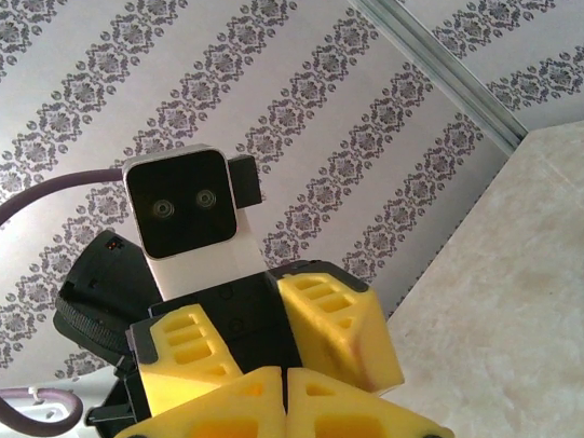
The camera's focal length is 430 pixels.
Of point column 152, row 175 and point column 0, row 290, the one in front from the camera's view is point column 152, row 175.
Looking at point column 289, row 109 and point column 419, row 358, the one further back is point column 289, row 109.
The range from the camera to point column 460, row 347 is 52.6 cm.
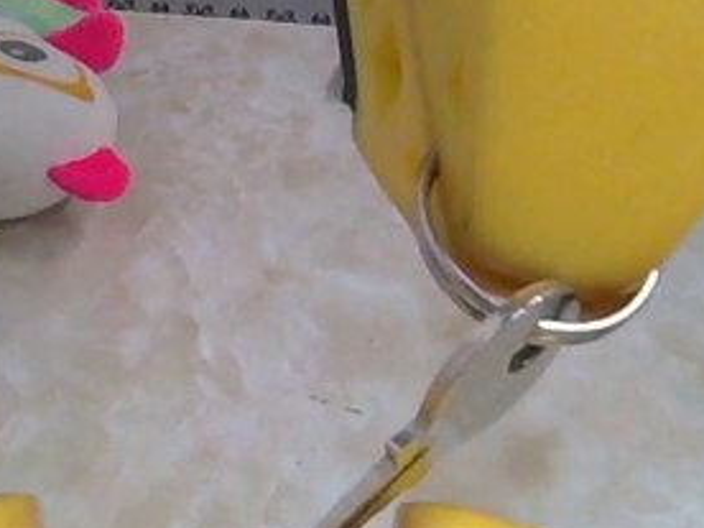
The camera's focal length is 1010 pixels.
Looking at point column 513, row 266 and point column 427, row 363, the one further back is point column 427, row 363.
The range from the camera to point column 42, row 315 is 41.7 cm.
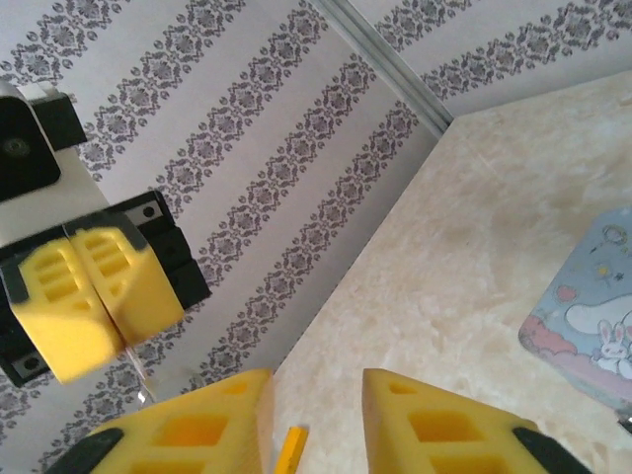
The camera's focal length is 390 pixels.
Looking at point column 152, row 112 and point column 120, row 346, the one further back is point column 152, row 112.
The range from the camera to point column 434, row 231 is 59.9 cm.
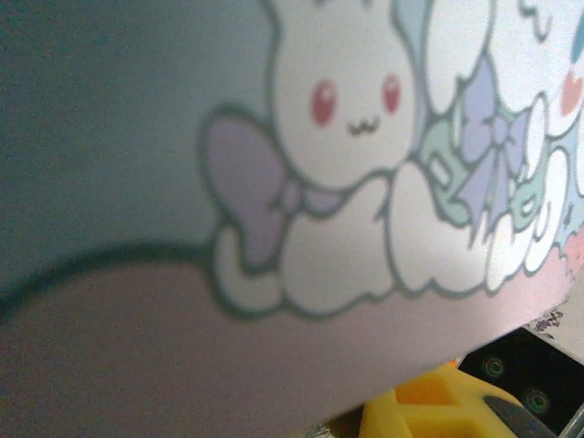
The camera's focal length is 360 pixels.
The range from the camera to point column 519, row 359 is 13.8 cm.
